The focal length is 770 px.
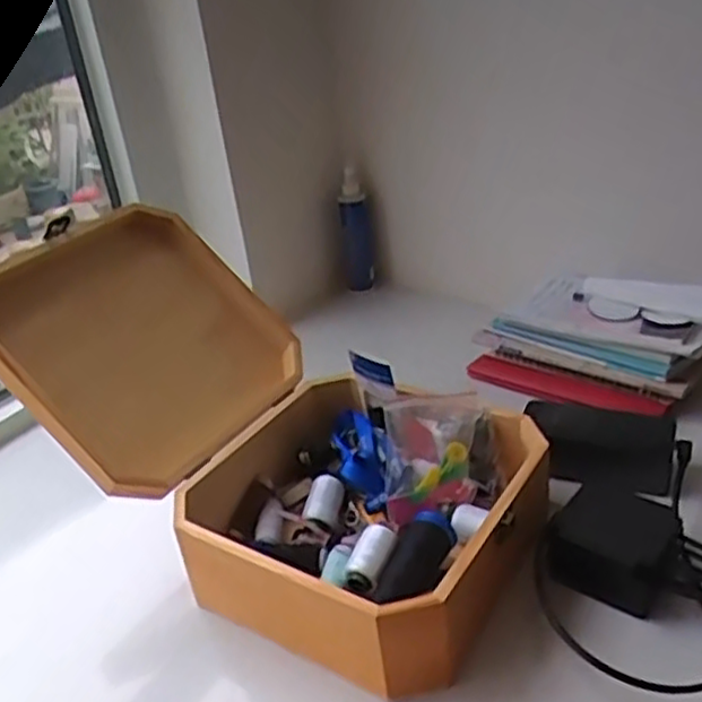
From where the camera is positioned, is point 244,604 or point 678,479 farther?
point 678,479

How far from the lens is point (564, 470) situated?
709 mm

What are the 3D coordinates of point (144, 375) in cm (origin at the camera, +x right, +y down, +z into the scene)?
(-19.9, 2.4, 73.9)

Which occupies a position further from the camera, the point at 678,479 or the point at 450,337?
the point at 450,337

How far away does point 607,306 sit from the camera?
2.818 feet

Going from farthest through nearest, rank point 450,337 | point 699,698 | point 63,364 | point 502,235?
point 450,337
point 502,235
point 63,364
point 699,698

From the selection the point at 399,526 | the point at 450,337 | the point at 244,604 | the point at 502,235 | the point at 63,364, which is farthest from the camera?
the point at 450,337

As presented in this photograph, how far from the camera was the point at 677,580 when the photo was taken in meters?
0.558

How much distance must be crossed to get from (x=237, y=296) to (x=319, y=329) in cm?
47.3

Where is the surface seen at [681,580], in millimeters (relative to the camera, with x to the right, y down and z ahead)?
(237, 164, 556)

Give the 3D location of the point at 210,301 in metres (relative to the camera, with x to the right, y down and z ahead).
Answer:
(-0.140, -0.050, 0.768)

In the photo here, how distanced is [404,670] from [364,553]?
0.109 metres

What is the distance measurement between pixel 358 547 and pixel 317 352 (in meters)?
0.672

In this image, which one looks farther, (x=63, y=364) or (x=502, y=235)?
(x=502, y=235)

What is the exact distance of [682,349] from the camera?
76.6cm

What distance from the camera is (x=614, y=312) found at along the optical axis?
0.853 metres

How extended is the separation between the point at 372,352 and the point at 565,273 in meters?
0.381

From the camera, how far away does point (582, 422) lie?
69.2 cm

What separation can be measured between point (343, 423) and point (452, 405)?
0.117m

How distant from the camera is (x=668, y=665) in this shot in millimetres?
560

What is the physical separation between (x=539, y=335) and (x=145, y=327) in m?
0.416

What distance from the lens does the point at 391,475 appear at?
666mm

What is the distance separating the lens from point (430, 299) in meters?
1.085
